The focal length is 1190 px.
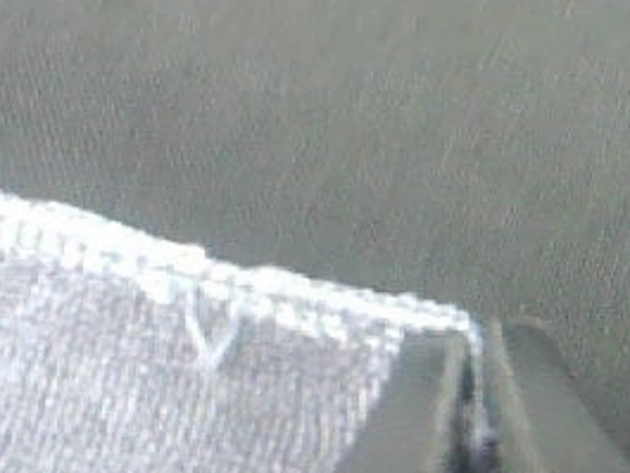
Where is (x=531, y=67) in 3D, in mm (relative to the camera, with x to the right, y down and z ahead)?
(53, -41, 287)

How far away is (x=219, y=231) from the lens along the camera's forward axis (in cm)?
26.5

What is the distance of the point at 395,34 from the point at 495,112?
3.4 centimetres

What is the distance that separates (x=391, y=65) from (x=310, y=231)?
0.170ft

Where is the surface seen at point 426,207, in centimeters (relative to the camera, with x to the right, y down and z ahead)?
(2.5, -0.6, 26.5)

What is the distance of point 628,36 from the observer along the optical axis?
0.947ft

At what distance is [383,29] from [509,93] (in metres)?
0.04

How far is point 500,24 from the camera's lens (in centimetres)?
29.5

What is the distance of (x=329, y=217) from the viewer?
0.27 m

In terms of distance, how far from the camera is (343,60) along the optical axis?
11.41 inches

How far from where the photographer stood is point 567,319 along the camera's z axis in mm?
250

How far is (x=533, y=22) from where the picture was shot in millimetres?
295

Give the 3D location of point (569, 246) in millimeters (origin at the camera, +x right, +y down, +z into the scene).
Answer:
(56, 2, 258)

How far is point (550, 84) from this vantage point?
28.4cm

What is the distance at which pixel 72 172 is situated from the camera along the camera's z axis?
0.28 m

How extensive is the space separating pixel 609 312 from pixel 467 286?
3.1 cm
